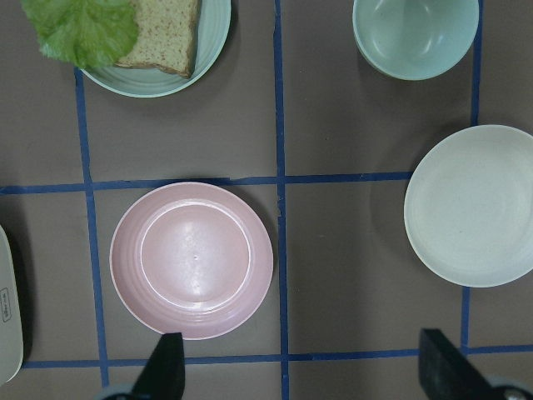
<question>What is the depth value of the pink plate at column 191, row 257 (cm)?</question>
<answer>50.0 cm</answer>
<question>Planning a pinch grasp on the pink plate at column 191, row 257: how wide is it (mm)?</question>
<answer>207 mm</answer>
